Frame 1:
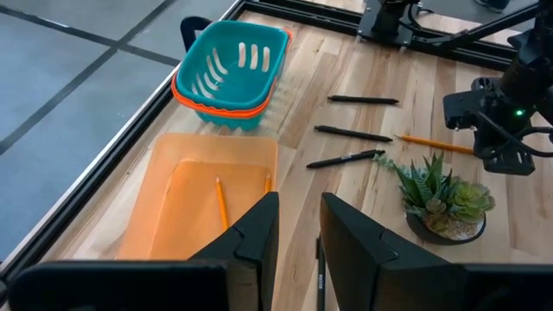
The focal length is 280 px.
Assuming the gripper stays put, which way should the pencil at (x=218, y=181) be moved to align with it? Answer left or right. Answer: right
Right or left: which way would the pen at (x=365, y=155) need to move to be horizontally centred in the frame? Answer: left
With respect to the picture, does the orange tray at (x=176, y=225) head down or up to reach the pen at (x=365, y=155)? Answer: up
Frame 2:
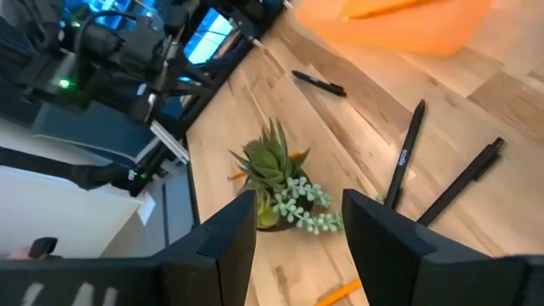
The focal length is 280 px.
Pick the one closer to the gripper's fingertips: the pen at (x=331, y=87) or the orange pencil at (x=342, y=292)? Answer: orange pencil
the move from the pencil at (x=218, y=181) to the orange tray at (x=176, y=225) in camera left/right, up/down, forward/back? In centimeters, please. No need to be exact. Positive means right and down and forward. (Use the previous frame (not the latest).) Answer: [-6, 6, -4]
